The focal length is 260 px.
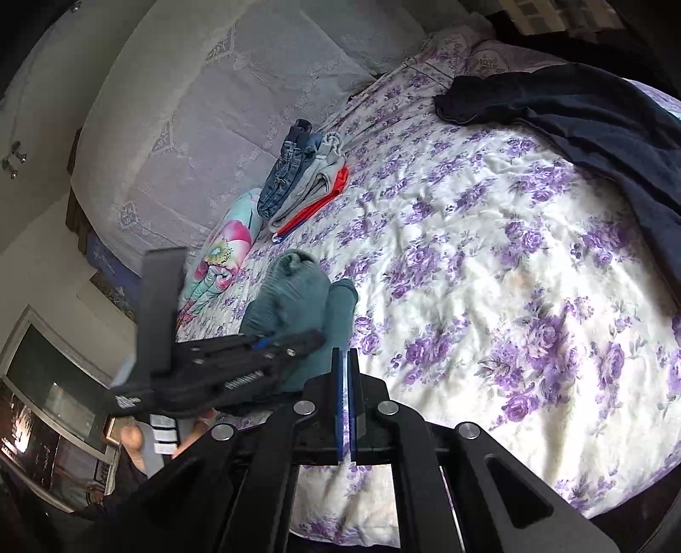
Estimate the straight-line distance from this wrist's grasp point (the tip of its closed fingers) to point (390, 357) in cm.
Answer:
8.3

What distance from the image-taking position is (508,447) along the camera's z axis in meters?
0.098

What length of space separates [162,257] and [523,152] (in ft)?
1.151

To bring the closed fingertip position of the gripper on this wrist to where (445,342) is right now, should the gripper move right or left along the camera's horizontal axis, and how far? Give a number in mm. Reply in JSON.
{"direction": "right", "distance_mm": 70}

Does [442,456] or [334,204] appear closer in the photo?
[442,456]

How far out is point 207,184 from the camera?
90.6 cm

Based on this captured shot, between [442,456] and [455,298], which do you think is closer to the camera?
[442,456]

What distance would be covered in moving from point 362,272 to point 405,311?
0.091m

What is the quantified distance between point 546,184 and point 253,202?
88.8 cm

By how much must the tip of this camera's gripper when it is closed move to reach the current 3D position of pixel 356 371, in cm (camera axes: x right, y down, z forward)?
(0.5, -0.3, -2.5)

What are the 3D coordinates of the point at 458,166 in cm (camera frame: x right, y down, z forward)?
(15.0, -16.0, 28.9)

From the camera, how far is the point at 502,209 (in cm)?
19.6

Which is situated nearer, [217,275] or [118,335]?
[217,275]

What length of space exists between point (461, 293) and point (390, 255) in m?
0.116

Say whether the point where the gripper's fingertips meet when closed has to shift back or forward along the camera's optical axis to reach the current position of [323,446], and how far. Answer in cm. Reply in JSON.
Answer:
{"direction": "back", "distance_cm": 6.2}

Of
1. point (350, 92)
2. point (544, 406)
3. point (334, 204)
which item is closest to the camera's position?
point (544, 406)

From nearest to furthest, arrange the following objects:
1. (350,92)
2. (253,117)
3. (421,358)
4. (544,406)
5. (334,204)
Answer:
(544,406) → (421,358) → (334,204) → (350,92) → (253,117)

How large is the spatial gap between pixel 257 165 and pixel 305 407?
0.997 m

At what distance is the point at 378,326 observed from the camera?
0.765ft

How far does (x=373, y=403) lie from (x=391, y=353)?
0.122 meters

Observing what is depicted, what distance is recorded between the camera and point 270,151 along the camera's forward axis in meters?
0.837

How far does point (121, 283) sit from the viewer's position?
1328 mm

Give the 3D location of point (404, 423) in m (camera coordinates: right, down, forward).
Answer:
(0.019, 0.040, 0.070)

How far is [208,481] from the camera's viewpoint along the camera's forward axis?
4.6cm

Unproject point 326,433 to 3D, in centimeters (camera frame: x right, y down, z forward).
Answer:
(-0.5, 4.4, 7.2)

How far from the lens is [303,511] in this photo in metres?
0.148

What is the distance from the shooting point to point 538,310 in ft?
0.416
